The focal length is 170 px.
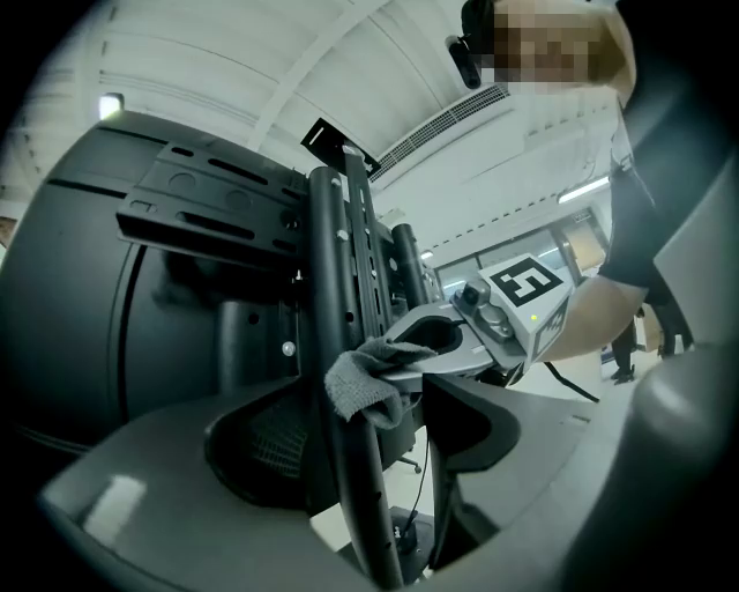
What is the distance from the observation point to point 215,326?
0.166 m

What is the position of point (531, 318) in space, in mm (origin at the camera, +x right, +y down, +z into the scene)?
(126, 21, 106)

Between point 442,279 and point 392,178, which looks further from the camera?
point 442,279

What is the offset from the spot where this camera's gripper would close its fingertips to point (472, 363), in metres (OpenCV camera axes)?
(0.079, 0.007, 0.018)

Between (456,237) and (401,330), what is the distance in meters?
3.734

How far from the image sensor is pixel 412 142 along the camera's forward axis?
1121mm

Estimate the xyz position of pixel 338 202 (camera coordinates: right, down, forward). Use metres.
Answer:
(-0.039, -0.115, 0.209)

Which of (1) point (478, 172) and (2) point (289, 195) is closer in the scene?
(2) point (289, 195)

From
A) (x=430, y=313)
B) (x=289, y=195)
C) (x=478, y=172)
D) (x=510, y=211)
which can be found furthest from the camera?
(x=510, y=211)

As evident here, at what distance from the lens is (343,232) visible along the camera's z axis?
0.189m

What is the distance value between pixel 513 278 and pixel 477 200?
9.418 ft

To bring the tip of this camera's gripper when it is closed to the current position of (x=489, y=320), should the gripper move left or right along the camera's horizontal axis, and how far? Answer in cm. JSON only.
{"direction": "right", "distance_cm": 10.1}

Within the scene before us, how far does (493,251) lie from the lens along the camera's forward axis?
3141 millimetres

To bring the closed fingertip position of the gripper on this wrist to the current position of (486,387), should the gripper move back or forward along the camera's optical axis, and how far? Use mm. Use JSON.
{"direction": "back", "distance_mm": 55}

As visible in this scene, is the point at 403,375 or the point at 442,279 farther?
the point at 442,279

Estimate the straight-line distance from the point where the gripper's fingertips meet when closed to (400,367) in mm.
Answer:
32

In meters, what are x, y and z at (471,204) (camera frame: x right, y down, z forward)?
(1.557, -1.336, 2.269)

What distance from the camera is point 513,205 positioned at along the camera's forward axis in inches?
90.75

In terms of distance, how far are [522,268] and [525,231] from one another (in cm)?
396.5

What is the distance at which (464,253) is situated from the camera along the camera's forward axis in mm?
3412

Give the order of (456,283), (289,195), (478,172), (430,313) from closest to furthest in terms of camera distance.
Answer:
1. (430,313)
2. (289,195)
3. (478,172)
4. (456,283)

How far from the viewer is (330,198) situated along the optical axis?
205 mm

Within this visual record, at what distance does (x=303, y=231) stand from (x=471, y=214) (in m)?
3.162

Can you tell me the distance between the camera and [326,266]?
17.3cm

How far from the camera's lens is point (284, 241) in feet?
0.624

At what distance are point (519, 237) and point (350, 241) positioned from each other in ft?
13.352

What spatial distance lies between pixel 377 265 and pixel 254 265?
0.198 meters
